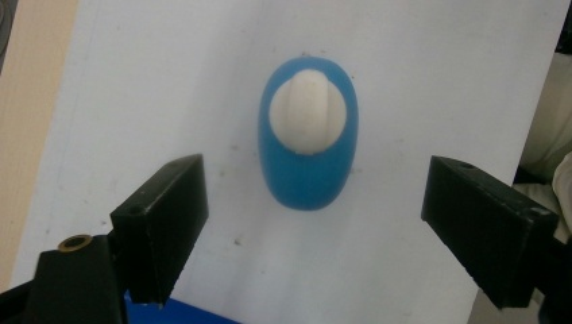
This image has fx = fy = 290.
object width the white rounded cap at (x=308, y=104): 0.032 m.
